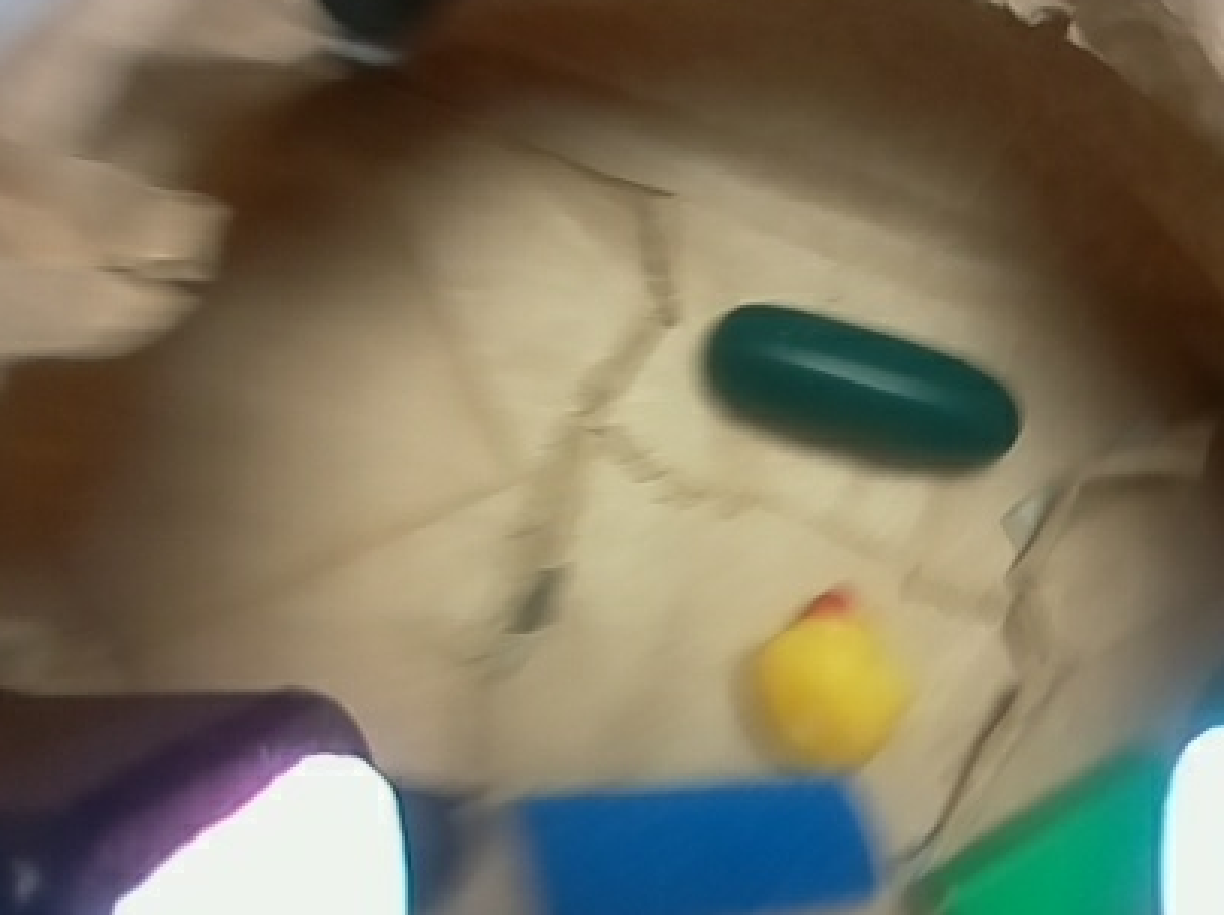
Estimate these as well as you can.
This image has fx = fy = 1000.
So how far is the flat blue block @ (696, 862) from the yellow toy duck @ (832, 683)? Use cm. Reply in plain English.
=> As the crow flies, the flat blue block @ (696, 862) to the yellow toy duck @ (832, 683) is 4.5 centimetres.
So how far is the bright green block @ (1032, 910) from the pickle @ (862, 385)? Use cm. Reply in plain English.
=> As the crow flies, the bright green block @ (1032, 910) to the pickle @ (862, 385) is 11.7 centimetres.
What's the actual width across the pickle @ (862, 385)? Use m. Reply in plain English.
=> The pickle @ (862, 385) is approximately 0.028 metres in width.
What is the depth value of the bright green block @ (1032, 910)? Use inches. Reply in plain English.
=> The bright green block @ (1032, 910) appears at a camera distance of 8.1 inches.
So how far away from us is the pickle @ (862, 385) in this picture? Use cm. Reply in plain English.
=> Along the camera's viewing axis, the pickle @ (862, 385) is 22.3 centimetres out.
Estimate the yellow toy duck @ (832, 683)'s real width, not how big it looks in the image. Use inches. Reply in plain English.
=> The yellow toy duck @ (832, 683) is roughly 1.4 inches across.
